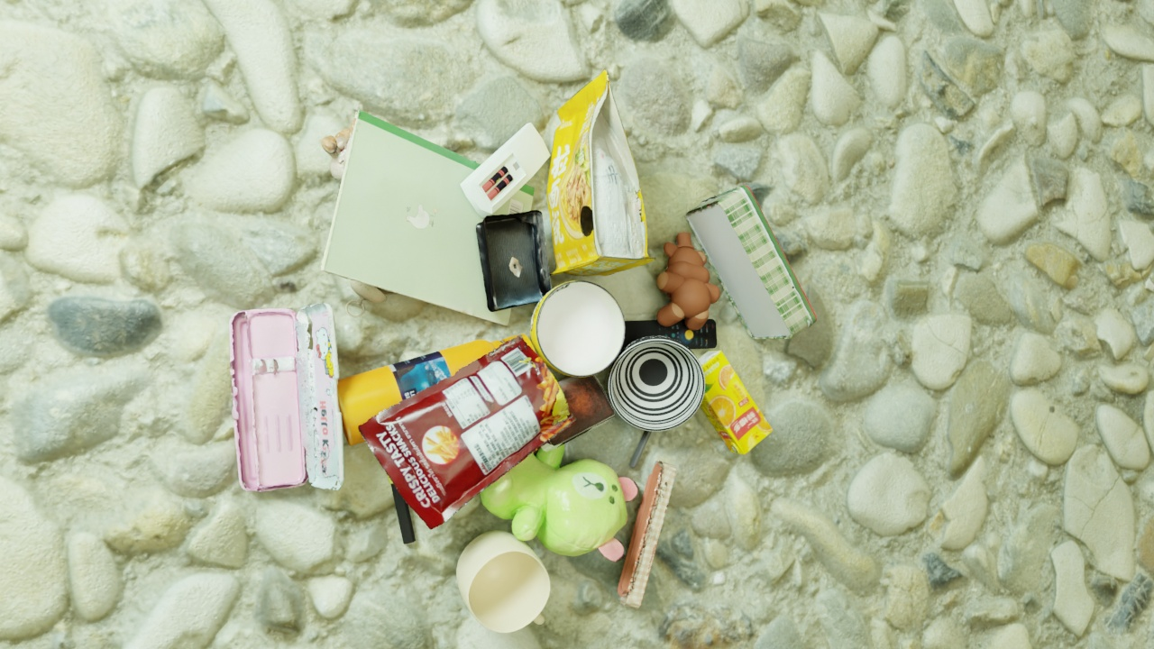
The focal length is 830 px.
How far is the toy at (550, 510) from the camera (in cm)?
99.3
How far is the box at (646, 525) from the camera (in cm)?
104.5
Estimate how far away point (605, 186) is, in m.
0.950
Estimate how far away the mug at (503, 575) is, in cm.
96.5
